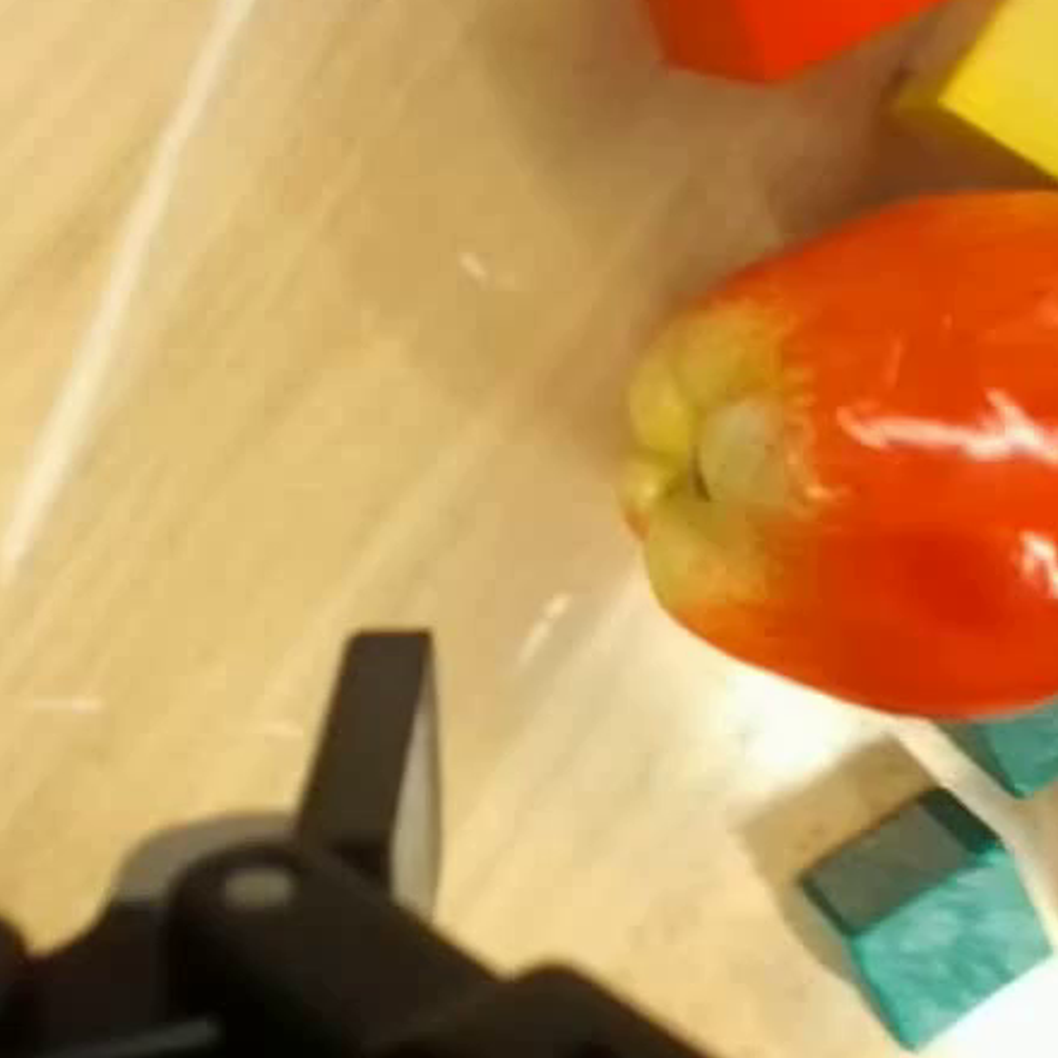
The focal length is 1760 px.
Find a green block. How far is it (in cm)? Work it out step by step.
Location: (922, 898)
Endpoints: (874, 828), (985, 999)
Span in the image = √((985 − 874)² + (999 − 828)²) = 204 px
Real span ≈ 3.7 cm
Depth = focal length × real span ÷ span in the image = 1760 × 3.7 ÷ 204 = 31.9 cm
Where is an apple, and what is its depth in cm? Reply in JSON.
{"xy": [922, 489], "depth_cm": 21.2}
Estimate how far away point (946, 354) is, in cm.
21.2
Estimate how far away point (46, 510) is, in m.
0.254
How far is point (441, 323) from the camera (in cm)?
26.8
